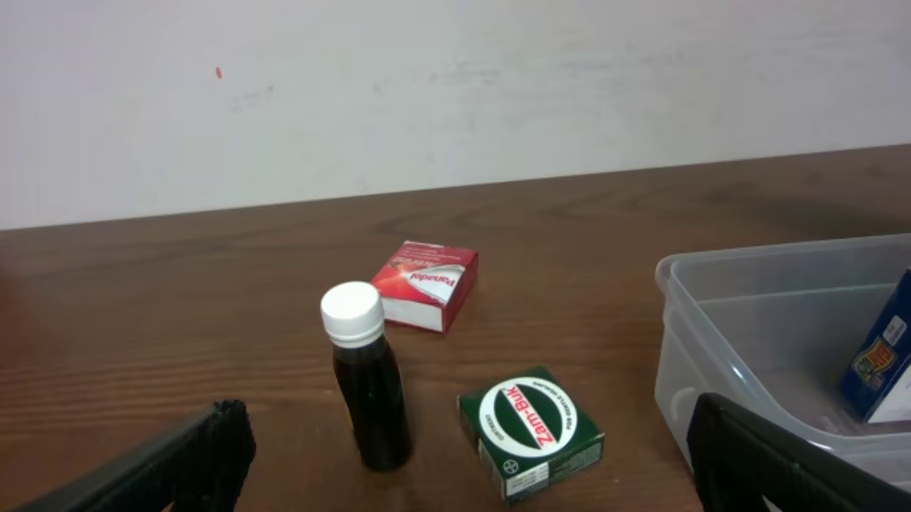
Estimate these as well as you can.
Q: Tell me the width of the red cardboard ActiFast carton at (424, 278) in the real world. (in inches)
A: 3.0 inches
Q: Would you mind estimating how wide the dark green carton at (535, 438) is? (in inches)
A: 2.4 inches
Q: camera to the blue cardboard Kool Fever box distance pls
(in inches)
A: 10.1 inches
Q: So how far away from us is the red cardboard ActiFast carton at (424, 278) in this picture? (in inches)
A: 14.8 inches
Q: What is the distance between the red cardboard ActiFast carton at (424, 278) and the blue cardboard Kool Fever box at (877, 376), measured point to point? (in inches)
A: 11.6 inches
